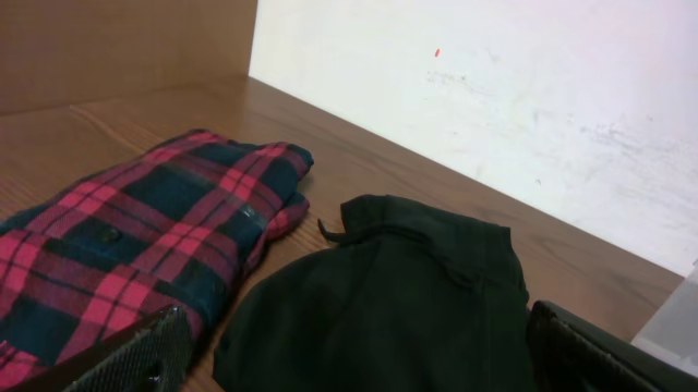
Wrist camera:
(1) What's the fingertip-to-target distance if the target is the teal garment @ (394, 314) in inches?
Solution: 6.5
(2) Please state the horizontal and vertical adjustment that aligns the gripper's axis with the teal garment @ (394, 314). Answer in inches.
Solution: 1.2 right, 4.4 down
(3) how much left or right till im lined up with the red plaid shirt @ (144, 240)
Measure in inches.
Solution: 5.5 left
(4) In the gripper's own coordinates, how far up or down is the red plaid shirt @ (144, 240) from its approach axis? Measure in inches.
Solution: 2.3 down
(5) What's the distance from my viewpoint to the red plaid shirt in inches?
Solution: 9.4
